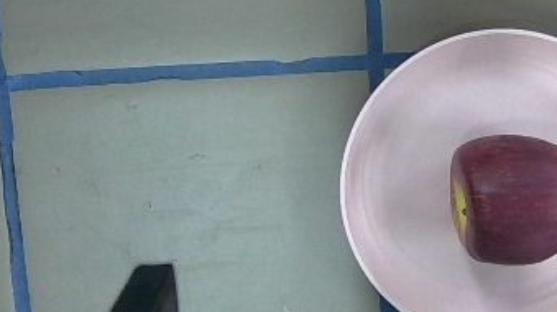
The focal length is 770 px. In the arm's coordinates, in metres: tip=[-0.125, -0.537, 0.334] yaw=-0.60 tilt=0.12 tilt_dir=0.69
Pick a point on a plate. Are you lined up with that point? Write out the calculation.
Plate: pixel (482, 82)
Spot straight below the gripper: (367, 112)
Gap right in the picture ≈ 0.073 m
Gap up in the picture ≈ 0.015 m
Picture right, in the arm's axes = (cos(yaw), sin(yaw)) = (cos(-0.60), sin(-0.60)) = (0.825, -0.565)
Picture up, in the arm's axes = (-sin(yaw), cos(yaw)) = (0.565, 0.825)
Move = gap right * picture right + gap up * picture up = 0.073 * (0.825, -0.565) + 0.015 * (0.565, 0.825) = (0.069, -0.029) m
Target = tip + move = (-0.125, -0.537) + (0.069, -0.029) = (-0.056, -0.566) m
Length of the move = sqrt(0.069^2 + (-0.029)^2) = 0.075 m
Lined up (within 0.02 m)? 0.075 >= 0.02, so no
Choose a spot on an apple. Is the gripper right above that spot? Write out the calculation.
Apple: pixel (515, 196)
Spot straight below the gripper: (367, 112)
Gap right in the picture ≈ 0.078 m
Gap up in the picture ≈ -0.041 m
Picture right, in the arm's axes = (cos(yaw), sin(yaw)) = (cos(-0.60), sin(-0.60)) = (0.825, -0.565)
Picture up, in the arm's axes = (-sin(yaw), cos(yaw)) = (0.565, 0.825)
Move = gap right * picture right + gap up * picture up = 0.078 * (0.825, -0.565) + (-0.041) * (0.565, 0.825) = (0.041, -0.078) m
Target = tip + move = (-0.125, -0.537) + (0.041, -0.078) = (-0.084, -0.615) m
Length of the move = sqrt(0.041^2 + (-0.078)^2) = 0.088 m
Lined up (within 0.02 m)? 0.088 >= 0.02, so no
